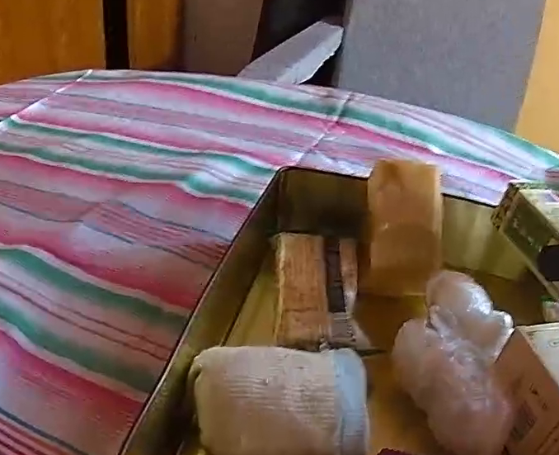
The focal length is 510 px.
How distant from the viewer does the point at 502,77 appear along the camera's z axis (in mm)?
896

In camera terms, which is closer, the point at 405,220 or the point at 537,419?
the point at 537,419

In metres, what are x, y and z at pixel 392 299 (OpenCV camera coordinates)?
(0.069, 0.042, 0.302)

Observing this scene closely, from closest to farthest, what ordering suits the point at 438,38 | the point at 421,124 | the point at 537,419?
the point at 537,419 → the point at 421,124 → the point at 438,38

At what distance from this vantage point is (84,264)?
308 mm

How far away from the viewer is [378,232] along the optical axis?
0.27m

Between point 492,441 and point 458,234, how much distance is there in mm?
159

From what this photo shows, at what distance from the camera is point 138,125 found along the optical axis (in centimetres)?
48.8

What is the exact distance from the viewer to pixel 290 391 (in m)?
0.19

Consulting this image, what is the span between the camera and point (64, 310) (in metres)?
0.27

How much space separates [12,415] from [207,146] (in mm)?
300

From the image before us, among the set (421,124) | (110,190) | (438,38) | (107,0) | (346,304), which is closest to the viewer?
(346,304)

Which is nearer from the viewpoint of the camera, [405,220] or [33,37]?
[405,220]

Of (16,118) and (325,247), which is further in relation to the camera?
(16,118)

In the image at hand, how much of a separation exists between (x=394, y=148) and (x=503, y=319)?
262mm

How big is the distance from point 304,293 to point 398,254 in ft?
0.19

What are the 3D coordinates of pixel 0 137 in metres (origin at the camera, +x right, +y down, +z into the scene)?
(-0.285, -0.105, 0.466)

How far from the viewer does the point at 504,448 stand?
21.4 cm

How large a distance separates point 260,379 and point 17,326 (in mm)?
157

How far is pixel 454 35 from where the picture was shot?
904 millimetres

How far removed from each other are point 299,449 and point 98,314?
0.499 feet

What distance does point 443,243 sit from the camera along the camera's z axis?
33.0 cm

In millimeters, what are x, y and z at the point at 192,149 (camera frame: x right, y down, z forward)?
(-77, -72, 450)
